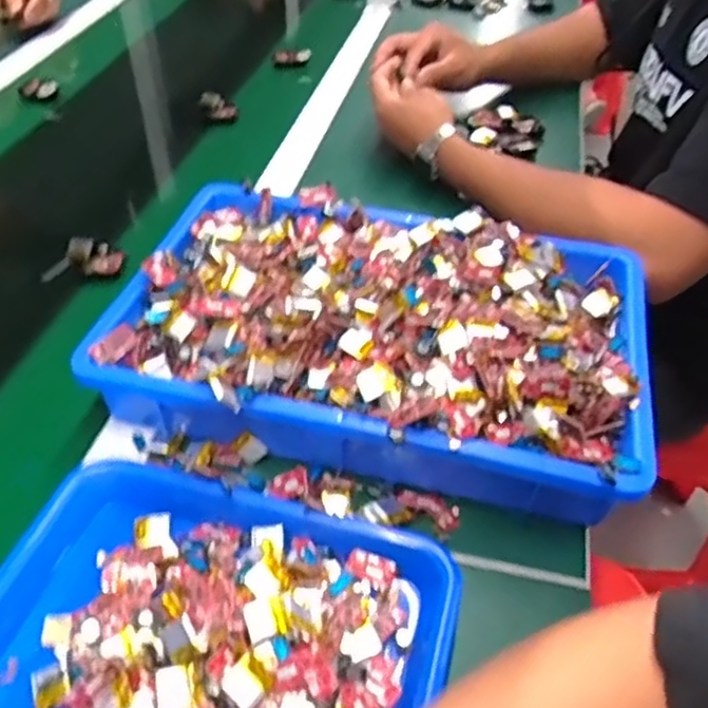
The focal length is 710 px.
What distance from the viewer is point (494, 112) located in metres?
0.84

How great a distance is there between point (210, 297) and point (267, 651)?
0.24 meters

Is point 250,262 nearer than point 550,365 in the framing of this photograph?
No

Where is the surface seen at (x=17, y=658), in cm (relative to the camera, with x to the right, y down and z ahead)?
(-18.3, 16.6, 37.1)

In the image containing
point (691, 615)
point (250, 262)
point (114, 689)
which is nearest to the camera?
point (691, 615)

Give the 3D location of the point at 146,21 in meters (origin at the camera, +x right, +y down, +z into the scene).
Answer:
(-0.354, -0.561, 1.228)

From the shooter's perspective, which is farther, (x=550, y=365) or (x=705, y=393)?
(x=705, y=393)

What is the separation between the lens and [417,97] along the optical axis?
2.438 feet

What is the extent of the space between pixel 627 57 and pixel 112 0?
2.547 feet

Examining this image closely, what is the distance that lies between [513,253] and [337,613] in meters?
0.30

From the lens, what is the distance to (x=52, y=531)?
0.42 meters

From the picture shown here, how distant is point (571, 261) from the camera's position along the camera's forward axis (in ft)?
1.86

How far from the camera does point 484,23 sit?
3.726ft

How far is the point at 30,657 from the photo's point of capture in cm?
37.1

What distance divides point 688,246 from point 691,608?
1.168ft

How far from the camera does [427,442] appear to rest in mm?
420

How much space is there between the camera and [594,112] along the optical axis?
2.03 metres

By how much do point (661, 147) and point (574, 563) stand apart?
20.81 inches

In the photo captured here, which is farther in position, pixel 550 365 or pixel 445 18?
pixel 445 18

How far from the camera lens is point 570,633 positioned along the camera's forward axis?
30.1cm

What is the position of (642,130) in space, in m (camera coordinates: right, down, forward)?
(0.305, -0.235, 0.773)

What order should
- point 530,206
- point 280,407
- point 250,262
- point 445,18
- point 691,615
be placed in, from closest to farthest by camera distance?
point 691,615 → point 280,407 → point 250,262 → point 530,206 → point 445,18

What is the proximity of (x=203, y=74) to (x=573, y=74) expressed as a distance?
66.27 inches
